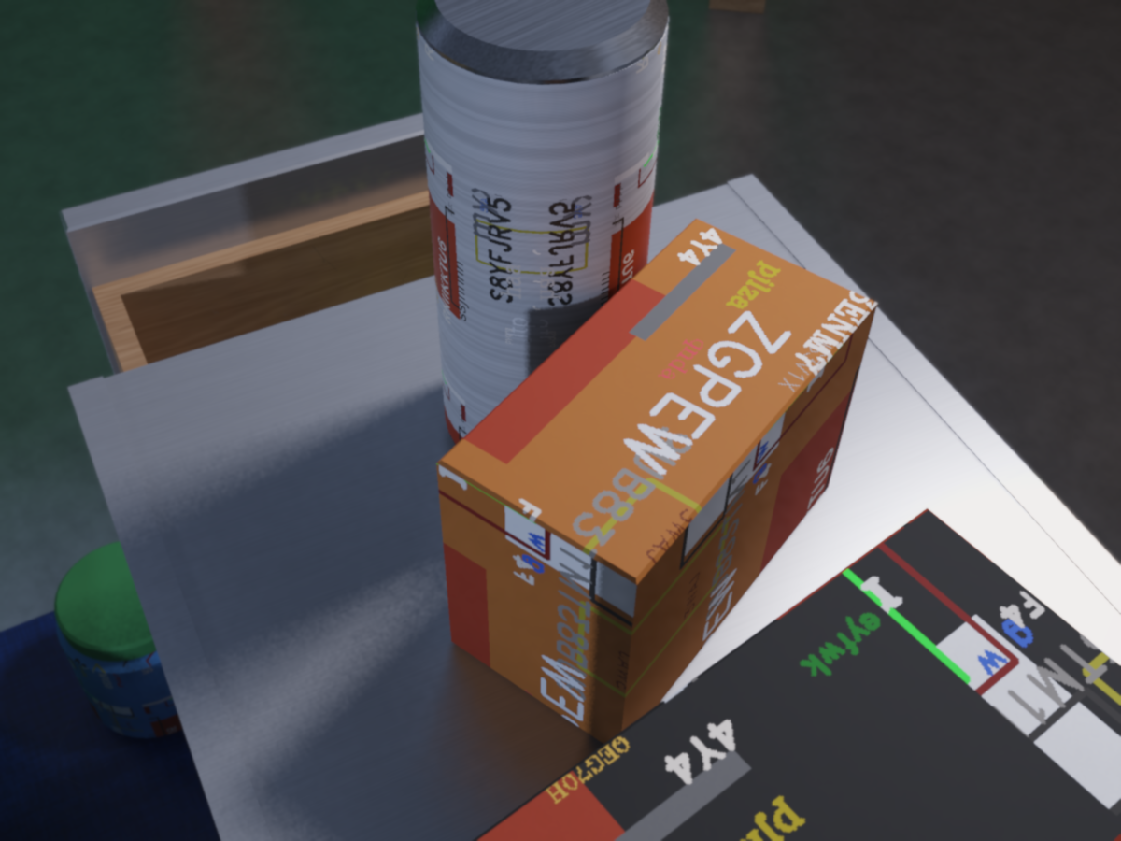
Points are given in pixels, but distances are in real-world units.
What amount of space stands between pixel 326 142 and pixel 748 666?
1.010 ft

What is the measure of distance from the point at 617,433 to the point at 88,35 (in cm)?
304.7

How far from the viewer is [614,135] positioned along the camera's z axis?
0.275 m

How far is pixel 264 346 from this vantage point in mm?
392

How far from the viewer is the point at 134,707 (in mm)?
792

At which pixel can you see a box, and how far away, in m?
[647, 475], 0.271 m

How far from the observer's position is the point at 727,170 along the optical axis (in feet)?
8.850

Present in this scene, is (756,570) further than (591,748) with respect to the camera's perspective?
Yes

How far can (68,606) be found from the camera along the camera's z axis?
0.768 metres

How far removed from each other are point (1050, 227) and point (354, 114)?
1441 millimetres

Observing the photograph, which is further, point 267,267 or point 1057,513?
point 267,267

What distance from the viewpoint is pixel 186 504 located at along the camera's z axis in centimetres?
35.2

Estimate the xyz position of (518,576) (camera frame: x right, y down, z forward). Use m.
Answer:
(-0.009, 0.033, 0.281)

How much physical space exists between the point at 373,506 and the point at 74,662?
0.492m

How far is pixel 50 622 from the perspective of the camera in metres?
0.881

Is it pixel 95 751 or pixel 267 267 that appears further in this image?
pixel 95 751

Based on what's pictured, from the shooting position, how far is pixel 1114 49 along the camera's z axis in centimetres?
301.6

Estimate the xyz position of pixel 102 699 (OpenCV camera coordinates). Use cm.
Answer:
(-27.4, 16.7, 79.1)
